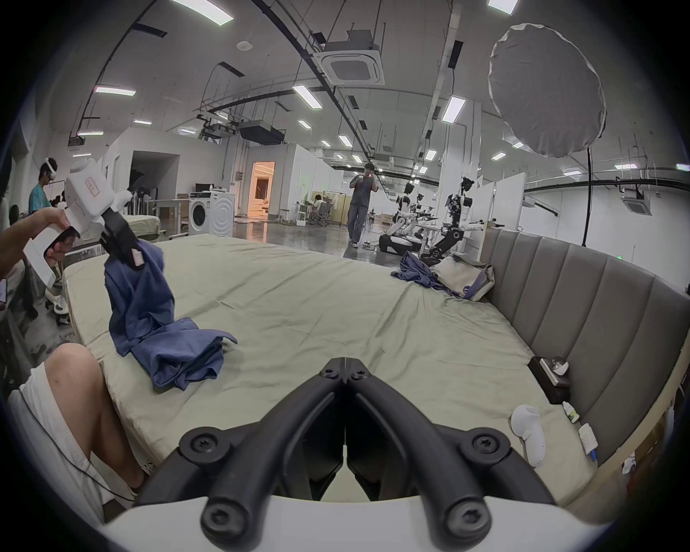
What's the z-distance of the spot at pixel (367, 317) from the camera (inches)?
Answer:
Approx. 22.1 inches.
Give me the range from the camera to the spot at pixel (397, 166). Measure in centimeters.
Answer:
Approx. 710.2 centimeters.
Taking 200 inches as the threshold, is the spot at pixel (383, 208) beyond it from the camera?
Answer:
Yes.
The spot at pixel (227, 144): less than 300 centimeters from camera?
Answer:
No.
